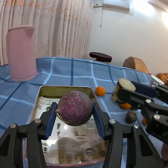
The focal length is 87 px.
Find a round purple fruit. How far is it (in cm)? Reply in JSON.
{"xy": [75, 110], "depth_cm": 9.6}
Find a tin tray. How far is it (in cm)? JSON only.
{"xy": [64, 88], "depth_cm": 25.3}
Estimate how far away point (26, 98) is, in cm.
23.5
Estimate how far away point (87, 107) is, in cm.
10.1
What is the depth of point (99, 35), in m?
2.28
